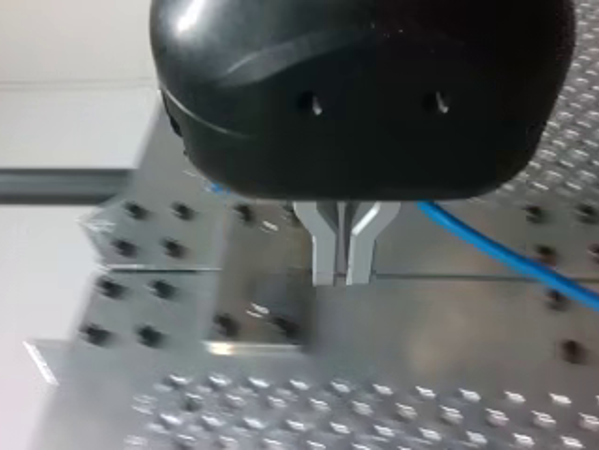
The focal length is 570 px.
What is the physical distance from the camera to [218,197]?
36.7cm

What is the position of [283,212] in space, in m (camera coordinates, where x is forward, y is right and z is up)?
(0.348, -0.010, 0.007)

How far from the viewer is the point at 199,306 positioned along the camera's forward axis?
310 millimetres

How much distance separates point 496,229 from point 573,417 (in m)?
0.114

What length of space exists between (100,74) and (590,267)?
159.3 cm

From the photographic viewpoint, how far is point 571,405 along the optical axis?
256mm

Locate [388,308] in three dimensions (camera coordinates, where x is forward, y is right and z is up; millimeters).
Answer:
(299, 47, -44)

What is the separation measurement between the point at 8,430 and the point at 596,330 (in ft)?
3.433

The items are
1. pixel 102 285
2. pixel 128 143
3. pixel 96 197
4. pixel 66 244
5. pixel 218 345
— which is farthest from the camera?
pixel 128 143

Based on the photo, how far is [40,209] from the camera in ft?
4.598

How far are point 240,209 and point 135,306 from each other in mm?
86

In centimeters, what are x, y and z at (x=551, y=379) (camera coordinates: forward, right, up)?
(26.5, 11.8, -7.2)

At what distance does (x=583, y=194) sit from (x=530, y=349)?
11.8 centimetres

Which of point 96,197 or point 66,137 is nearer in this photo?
point 96,197

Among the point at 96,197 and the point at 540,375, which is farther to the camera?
the point at 96,197

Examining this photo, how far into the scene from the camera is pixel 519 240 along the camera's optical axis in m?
0.323

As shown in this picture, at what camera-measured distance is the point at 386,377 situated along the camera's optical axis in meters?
0.272

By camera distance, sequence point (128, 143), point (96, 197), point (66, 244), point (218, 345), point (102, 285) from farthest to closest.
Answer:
point (128, 143)
point (66, 244)
point (96, 197)
point (102, 285)
point (218, 345)

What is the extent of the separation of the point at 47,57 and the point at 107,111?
0.225 meters

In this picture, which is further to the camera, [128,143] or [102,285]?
[128,143]

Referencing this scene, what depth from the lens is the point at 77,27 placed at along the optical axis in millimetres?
1541

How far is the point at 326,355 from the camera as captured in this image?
0.283 meters

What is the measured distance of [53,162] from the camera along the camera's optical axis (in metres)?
1.495
